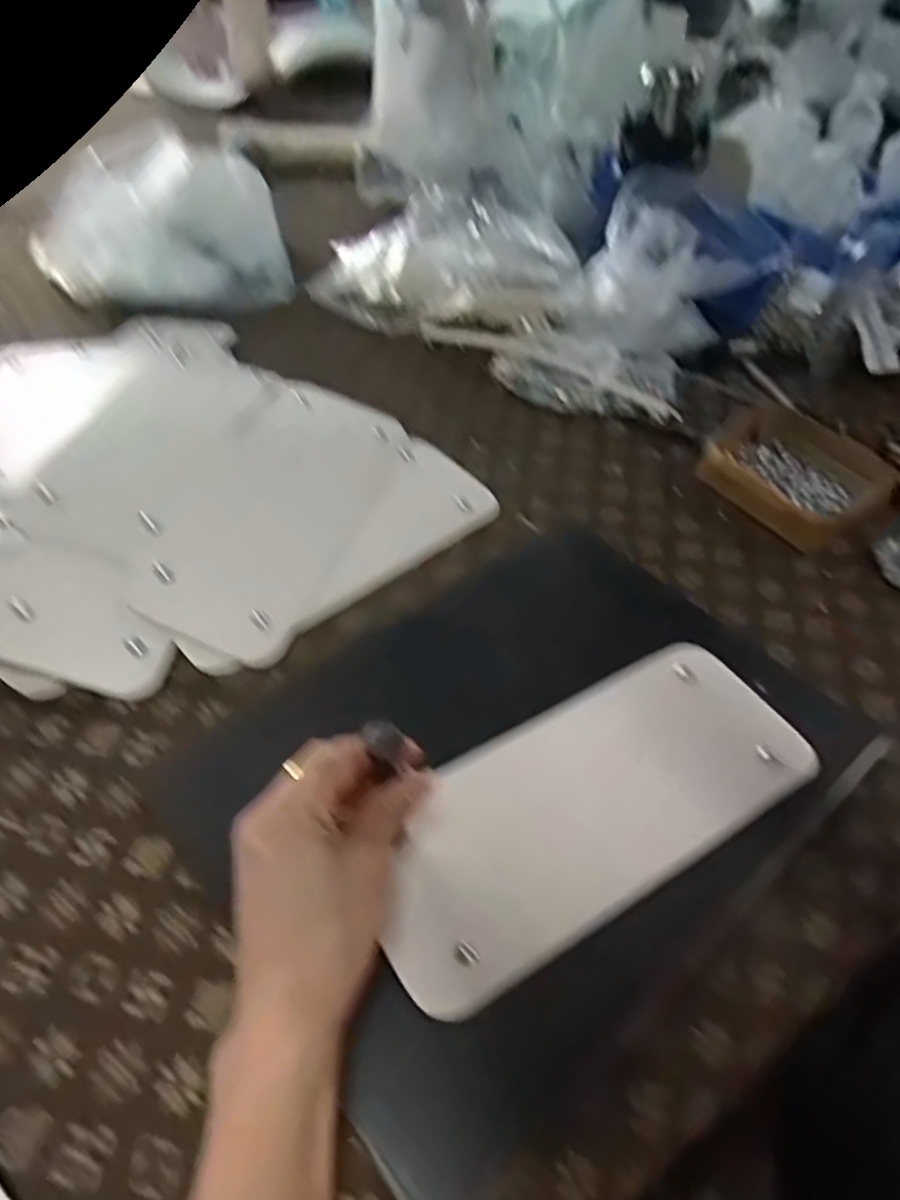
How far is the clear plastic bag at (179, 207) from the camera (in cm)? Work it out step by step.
Edge pixels: (28, 239), (283, 239)
True size ~ 30.2 cm
Size in the image = 283 - 28 = 255 px
Focal length ~ 730 px
Distance = focal length * true size / size in the image = 730 * 30.2 / 255 = 86.5 cm
